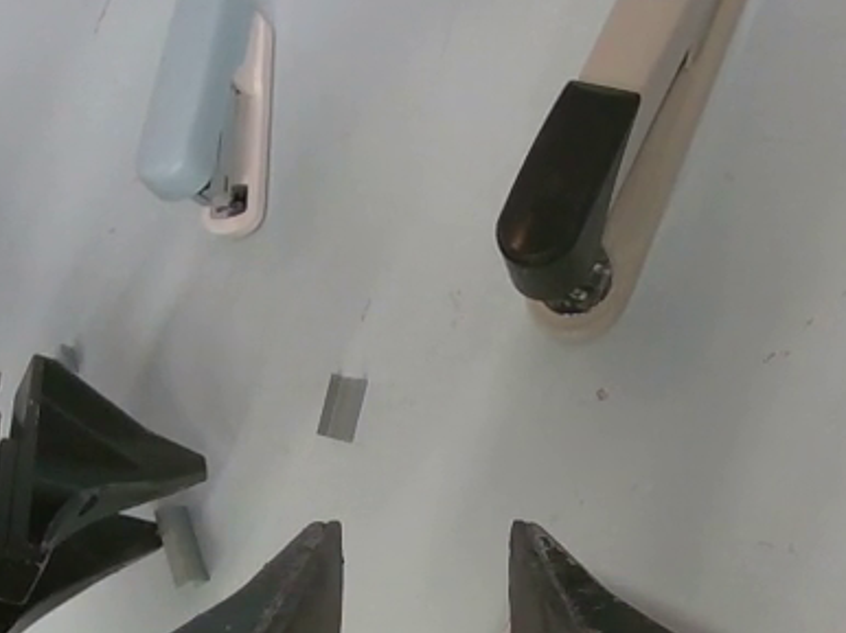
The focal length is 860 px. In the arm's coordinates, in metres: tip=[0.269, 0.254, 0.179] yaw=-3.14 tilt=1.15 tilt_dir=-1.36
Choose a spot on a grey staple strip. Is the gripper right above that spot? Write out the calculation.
Grey staple strip: at (345, 390)
Spot straight below the gripper: (628, 581)
Error right in the image ≈ -0.109 m
Error up in the image ≈ 0.079 m
Image right, in the arm's axes = (cos(yaw), sin(yaw)) = (cos(-3.14), sin(-3.14)) = (-1.000, -0.002)
Image up, in the arm's axes = (-sin(yaw), cos(yaw)) = (0.002, -1.000)
Move = error right × image right + error up × image up = -0.109 × (-1.000, -0.002) + 0.079 × (0.002, -1.000) = (0.109, -0.079) m
New position = tip + move = (0.269, 0.254) + (0.109, -0.079) = (0.378, 0.175) m
Distance to move = √(0.109² + (-0.079)²) = 0.135 m
Lined up (within 0.02 m)? 0.135 ≥ 0.02, so no
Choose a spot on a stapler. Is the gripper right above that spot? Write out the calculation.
Stapler: at (579, 222)
Spot straight below the gripper: (628, 581)
Error right in the image ≈ 0.005 m (as if seen from straight overhead; perspective puts the point's pixel left of the landing spot)
Error up in the image ≈ 0.102 m
Image right, in the arm's axes = (cos(yaw), sin(yaw)) = (cos(-3.14), sin(-3.14)) = (-1.000, -0.002)
Image up, in the arm's axes = (-sin(yaw), cos(yaw)) = (0.002, -1.000)
Move = error right × image right + error up × image up = 0.005 × (-1.000, -0.002) + 0.102 × (0.002, -1.000) = (-0.005, -0.102) m
New position = tip + move = (0.269, 0.254) + (-0.005, -0.102) = (0.264, 0.152) m
Distance to move = √((-0.005)² + (-0.102)²) = 0.102 m
Lined up (within 0.02 m)? 0.102 ≥ 0.02, so no
